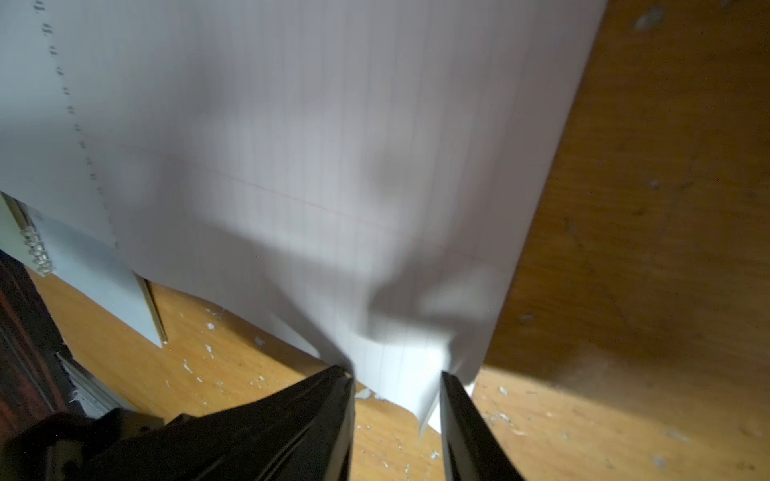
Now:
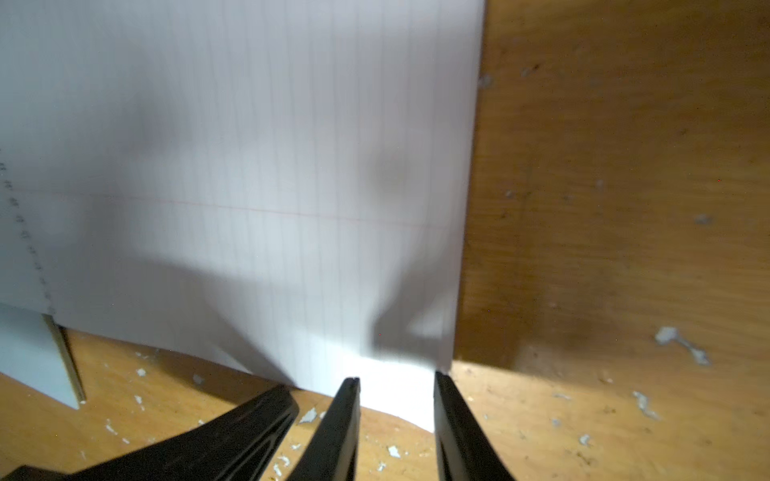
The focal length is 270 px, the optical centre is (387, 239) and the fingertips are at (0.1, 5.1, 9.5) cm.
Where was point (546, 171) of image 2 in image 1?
[725, 156]
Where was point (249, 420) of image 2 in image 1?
[308, 398]
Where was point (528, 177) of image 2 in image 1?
[691, 163]
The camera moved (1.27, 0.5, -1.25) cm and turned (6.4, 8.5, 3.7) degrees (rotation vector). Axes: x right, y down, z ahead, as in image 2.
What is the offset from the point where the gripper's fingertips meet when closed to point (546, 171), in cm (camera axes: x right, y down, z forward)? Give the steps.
Same point in image 1: (725, 156)
Lens distortion: small
Without the rotation = (725, 156) rotated by (-6.4, -8.5, -3.7) degrees = (627, 181)
Parallax in x = 627 − 546 = 81 px
Pixels from centre = 627 − 387 = 240 px
Depth = (focal length × move right − pixels from centre × move ahead) ÷ parallax = (270 × 1.27 − 240 × (-1.25)) ÷ 81 = (342.9 − (-300)) ÷ 81 = 642.9 ÷ 81 = 7.9 cm
Right of the camera ≈ 4.7 cm
Down from the camera ≈ -1.8 cm
Offset = (right, down, depth) − fingertips = (4.7, -1.8, 7.9) − (0.1, 5.1, 9.5) = (4.6, -6.9, -1.6) cm
Between the fingers? no
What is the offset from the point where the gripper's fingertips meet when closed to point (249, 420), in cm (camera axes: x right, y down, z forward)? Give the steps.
Same point in image 1: (308, 398)
Lens distortion: small
Without the rotation = (308, 398) rotated by (-6.4, -8.5, -3.7) degrees = (267, 460)
Parallax in y = 460 − 420 = 40 px
Pixels from centre = 460 − 239 = 221 px
Depth = (focal length × move down − pixels from centre × move ahead) ÷ parallax = (270 × 0.5 − 221 × (-1.25)) ÷ 40 = (135 − (-276.25)) ÷ 40 = 411.25 ÷ 40 = 10.3 cm
Right of the camera ≈ -5.3 cm
Down from the camera ≈ 6.5 cm
Offset = (right, down, depth) − fingertips = (-5.3, 6.5, 10.3) − (0.1, 5.1, 9.5) = (-5.4, 1.4, 0.8) cm
Between the fingers? no
